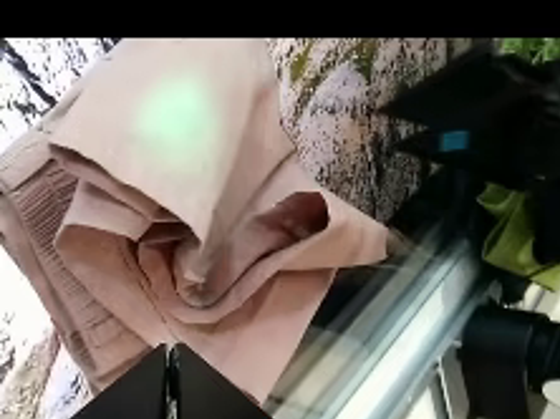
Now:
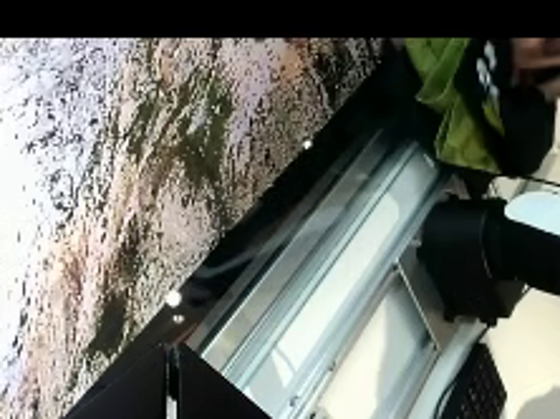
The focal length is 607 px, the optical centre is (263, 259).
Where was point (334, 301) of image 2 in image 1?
[379, 393]
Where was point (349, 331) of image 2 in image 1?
out of view
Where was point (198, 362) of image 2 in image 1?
on the gripper
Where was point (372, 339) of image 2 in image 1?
out of view
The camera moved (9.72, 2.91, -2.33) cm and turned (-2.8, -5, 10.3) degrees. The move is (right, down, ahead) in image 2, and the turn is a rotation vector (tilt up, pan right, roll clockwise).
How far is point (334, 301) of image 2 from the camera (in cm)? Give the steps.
Match in image 1: (379, 393)
Lens distortion: small
Without the rotation = (379, 393) rotated by (2.8, 5, -10.3) degrees = (453, 337)
Disparity in x = 453 − 334 = 119 px
Pixels from centre = 453 − 263 = 190 px
Depth = (focal length × move right − pixels from centre × move ahead) ÷ disparity = (607 × 9.72 − 190 × (-2.33)) ÷ 119 = (5900.04 − (-442.7)) ÷ 119 = 6342.74 ÷ 119 = 53.3 cm
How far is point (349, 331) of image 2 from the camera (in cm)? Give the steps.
Match in image 1: out of view, so can't triangulate
Estimated depth ≈ 54.4 cm
